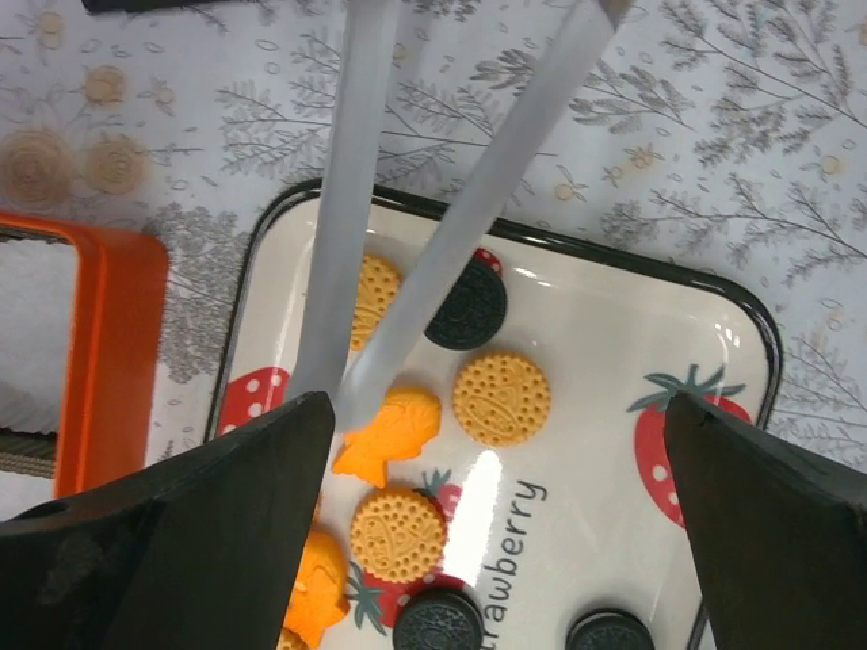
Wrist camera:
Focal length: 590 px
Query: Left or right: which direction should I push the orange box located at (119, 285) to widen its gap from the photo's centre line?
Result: Left
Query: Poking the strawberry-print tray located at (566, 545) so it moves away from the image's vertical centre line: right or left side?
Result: Left
